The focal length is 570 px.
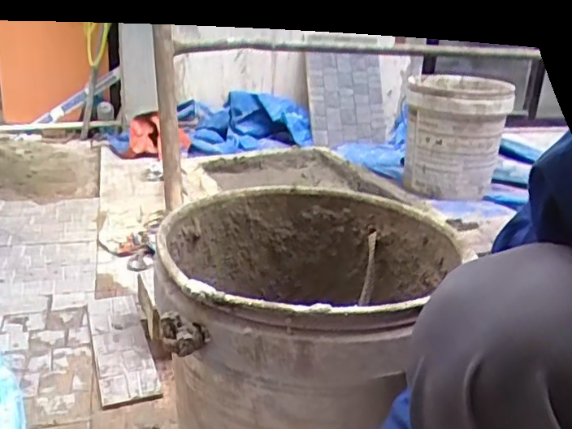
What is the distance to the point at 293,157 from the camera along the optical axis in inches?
71.56

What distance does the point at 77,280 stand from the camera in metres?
1.140

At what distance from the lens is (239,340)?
0.442 m

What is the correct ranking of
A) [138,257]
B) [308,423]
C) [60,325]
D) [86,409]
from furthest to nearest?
[138,257] > [60,325] > [86,409] > [308,423]

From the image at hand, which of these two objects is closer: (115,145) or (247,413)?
(247,413)

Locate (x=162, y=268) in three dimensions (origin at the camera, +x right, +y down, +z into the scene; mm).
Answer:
(-106, 47, 495)

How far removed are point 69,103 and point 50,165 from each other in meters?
0.598

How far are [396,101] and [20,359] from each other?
6.055 ft

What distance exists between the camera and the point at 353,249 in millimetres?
708

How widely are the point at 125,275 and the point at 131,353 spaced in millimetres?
310

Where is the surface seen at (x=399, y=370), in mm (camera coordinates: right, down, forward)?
(90, 124, 456)

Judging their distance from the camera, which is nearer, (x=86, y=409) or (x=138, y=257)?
(x=86, y=409)

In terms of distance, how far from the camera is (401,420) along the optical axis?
40.0cm

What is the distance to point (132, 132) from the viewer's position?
2.053m

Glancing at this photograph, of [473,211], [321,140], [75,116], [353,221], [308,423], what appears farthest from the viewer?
[75,116]

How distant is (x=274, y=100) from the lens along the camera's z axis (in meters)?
2.202

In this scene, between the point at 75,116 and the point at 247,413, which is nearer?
the point at 247,413

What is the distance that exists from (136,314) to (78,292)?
0.148 m

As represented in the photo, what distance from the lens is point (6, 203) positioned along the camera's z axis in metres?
1.524

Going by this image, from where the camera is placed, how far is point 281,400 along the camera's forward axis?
46.5 centimetres

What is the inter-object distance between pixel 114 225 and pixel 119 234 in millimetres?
65

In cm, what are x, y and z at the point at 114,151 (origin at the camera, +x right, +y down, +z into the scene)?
(-64.4, -23.7, 215.4)

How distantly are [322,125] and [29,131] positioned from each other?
3.771ft
